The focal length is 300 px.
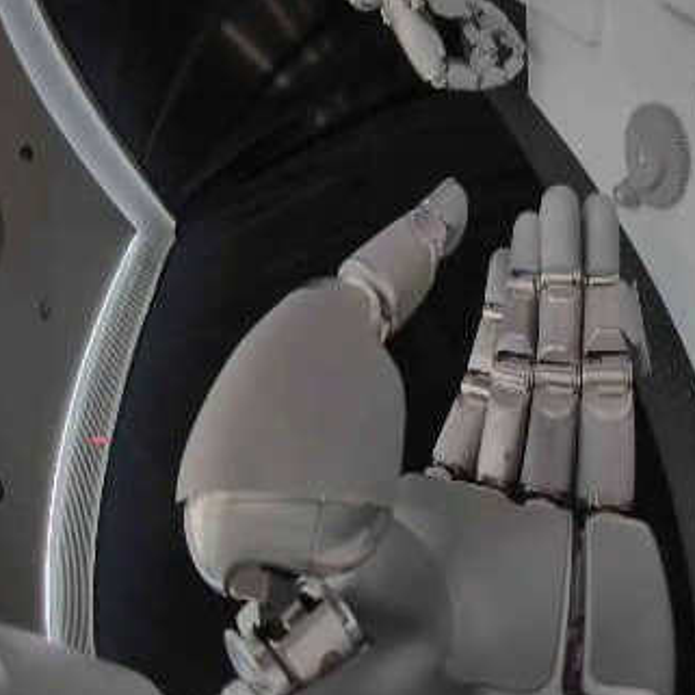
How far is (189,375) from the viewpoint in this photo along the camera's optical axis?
1.130 m

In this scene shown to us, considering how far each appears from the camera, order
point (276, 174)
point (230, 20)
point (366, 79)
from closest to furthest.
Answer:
point (230, 20) < point (366, 79) < point (276, 174)

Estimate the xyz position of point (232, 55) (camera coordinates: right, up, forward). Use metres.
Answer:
(-0.523, 0.906, 0.931)

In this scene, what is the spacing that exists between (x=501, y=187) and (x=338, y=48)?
0.793 m

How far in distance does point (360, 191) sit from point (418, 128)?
0.351 m

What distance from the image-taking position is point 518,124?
12.78 inches

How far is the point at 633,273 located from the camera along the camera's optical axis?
167mm

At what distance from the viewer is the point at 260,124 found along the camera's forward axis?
1.206 m

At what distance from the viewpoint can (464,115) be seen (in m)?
0.988

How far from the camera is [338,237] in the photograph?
1014 millimetres

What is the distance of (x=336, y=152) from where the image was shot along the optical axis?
1.226m

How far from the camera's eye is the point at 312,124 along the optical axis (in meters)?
1.235

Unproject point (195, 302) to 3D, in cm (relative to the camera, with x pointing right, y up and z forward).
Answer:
(-70.4, 14.9, 128.9)

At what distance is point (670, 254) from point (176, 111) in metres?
1.634

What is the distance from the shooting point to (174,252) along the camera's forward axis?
1.609 metres

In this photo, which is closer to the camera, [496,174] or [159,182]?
[496,174]

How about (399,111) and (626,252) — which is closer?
(626,252)

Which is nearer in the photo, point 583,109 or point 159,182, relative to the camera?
point 583,109

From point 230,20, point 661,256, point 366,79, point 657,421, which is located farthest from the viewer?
point 366,79

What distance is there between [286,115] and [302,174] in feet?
0.772

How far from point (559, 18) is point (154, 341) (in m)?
1.708

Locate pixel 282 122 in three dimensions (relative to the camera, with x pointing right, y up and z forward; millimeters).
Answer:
(-340, 816, 1213)

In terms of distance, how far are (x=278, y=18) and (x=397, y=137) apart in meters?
0.630
